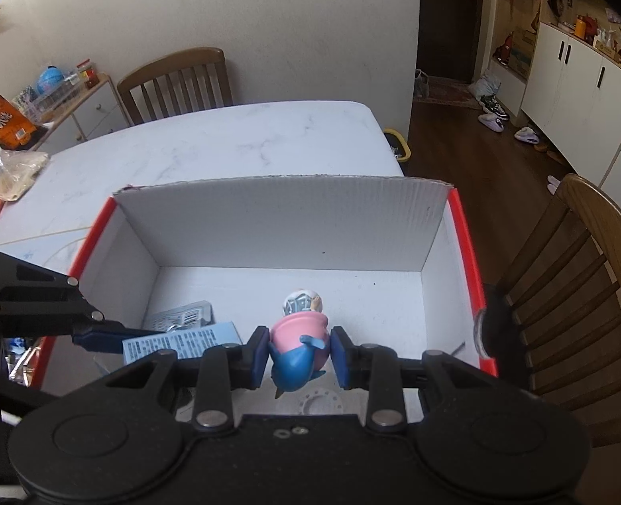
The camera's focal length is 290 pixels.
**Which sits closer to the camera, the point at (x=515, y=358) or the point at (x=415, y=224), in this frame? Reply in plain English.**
Going with the point at (x=415, y=224).

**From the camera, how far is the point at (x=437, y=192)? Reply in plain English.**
The depth is 179 mm.

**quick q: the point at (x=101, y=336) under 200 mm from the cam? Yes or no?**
Yes

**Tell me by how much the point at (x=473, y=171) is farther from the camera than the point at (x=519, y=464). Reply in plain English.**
The gap is 1420 mm.

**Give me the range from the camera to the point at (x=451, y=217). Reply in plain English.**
Approximately 173 mm.

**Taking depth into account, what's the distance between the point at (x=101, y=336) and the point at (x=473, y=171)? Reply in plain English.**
Looks like 1759 mm.

